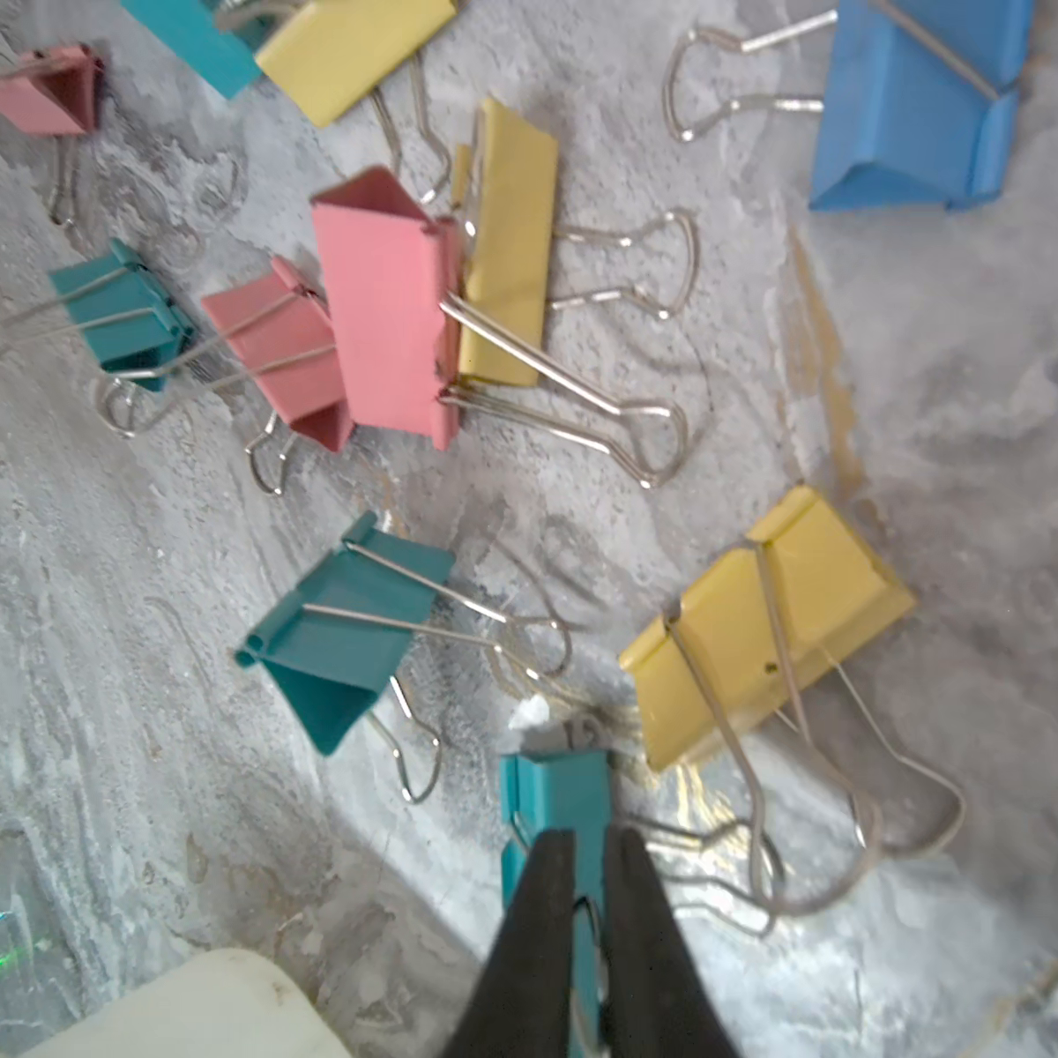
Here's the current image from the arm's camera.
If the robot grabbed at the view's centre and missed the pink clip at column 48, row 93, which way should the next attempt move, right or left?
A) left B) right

A

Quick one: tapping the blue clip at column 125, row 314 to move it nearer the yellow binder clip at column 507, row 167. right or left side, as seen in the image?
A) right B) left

B

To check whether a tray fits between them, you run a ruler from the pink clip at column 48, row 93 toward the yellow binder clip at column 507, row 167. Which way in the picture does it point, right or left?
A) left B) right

B

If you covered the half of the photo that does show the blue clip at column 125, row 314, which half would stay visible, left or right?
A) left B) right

B

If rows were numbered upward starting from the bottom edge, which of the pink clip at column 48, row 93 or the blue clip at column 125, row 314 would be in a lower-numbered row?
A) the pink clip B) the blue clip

B

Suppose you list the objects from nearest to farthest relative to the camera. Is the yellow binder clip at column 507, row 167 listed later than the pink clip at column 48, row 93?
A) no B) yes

A

